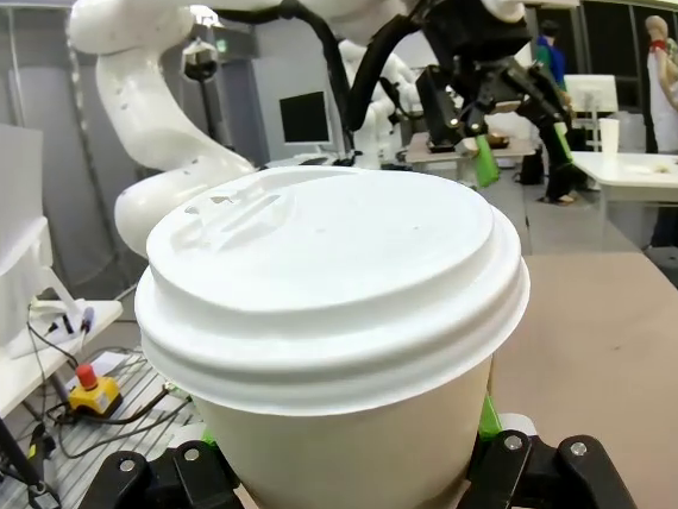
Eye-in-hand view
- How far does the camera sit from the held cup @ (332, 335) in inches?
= 2.8
